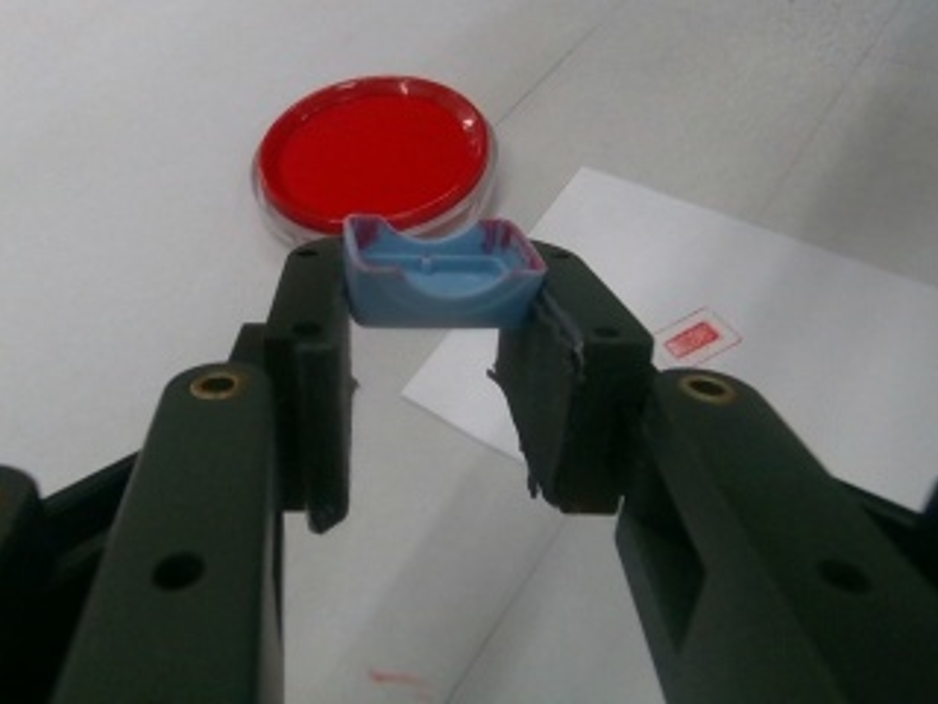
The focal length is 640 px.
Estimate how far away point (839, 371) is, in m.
0.159
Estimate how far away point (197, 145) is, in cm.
24.1
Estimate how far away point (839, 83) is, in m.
0.223
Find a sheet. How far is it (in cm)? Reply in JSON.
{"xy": [789, 353], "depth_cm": 16.4}
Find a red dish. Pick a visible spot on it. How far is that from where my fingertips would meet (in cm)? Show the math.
Where the fingertips would meet: at (412, 324), depth ~ 10.8 cm
Red dish: at (373, 151), depth ~ 20.9 cm
Forward = object depth - fingertip depth = 20.9 - 10.8 = 10.1 cm
Right of the fingertips ~ -0.8 cm
Down from the fingertips ~ -6.2 cm
Total distance = sqrt(forward**2 + right**2 + down**2) = sqrt(10.1**2 + (-0.8)**2 + (-6.2)**2) = 11.9 cm
